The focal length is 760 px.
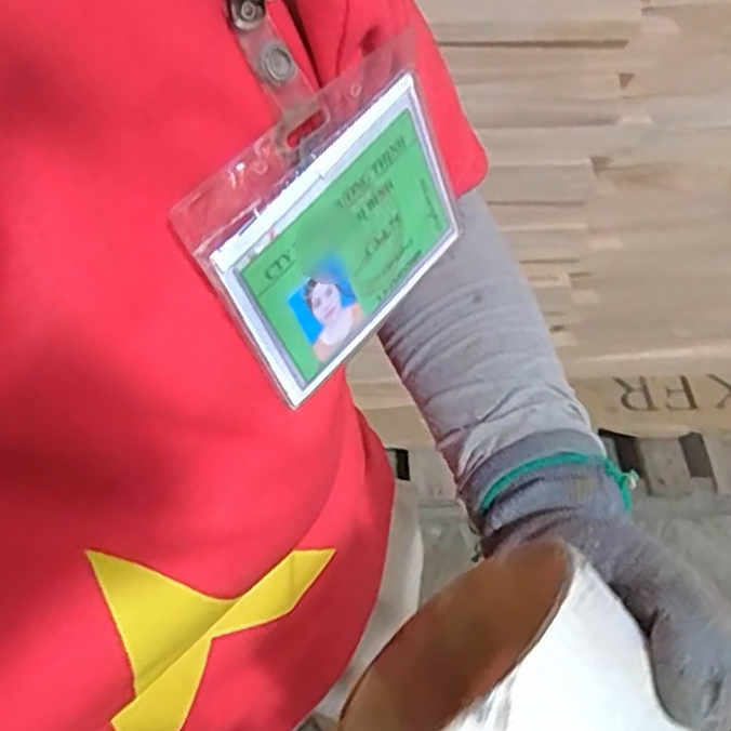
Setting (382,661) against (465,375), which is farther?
(465,375)

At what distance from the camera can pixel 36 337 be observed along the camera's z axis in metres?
0.20

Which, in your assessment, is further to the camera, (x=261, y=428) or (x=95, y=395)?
(x=261, y=428)

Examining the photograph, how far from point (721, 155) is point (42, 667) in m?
1.07

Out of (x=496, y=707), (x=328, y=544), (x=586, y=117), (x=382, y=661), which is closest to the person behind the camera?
(x=496, y=707)

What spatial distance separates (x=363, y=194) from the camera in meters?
0.25

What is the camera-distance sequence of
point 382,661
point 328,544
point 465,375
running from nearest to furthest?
point 382,661, point 465,375, point 328,544

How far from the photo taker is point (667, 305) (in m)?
1.29

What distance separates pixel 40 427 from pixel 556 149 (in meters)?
0.83

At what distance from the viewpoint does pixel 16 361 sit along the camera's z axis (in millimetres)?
195

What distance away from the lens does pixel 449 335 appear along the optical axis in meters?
0.34

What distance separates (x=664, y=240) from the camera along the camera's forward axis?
1.17 metres

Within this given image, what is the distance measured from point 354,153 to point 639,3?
0.70 metres

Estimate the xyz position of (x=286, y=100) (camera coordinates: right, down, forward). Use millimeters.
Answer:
(-22, -75, 215)

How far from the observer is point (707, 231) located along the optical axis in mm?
1170

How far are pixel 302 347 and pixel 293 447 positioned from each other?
0.109 ft

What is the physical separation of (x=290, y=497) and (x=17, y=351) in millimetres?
100

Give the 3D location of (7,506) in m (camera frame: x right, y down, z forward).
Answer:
(-0.095, 0.038, 0.203)

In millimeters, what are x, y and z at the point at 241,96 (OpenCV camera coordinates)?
(-34, -73, 209)

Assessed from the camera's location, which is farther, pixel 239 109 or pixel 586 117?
pixel 586 117

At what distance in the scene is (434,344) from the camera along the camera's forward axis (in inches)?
13.50

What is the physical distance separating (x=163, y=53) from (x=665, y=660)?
192 mm

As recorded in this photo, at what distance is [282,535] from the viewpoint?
258 mm
